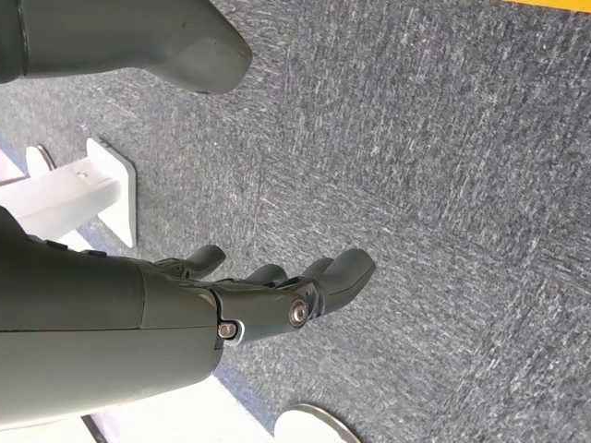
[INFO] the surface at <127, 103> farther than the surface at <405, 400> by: 0.374 m
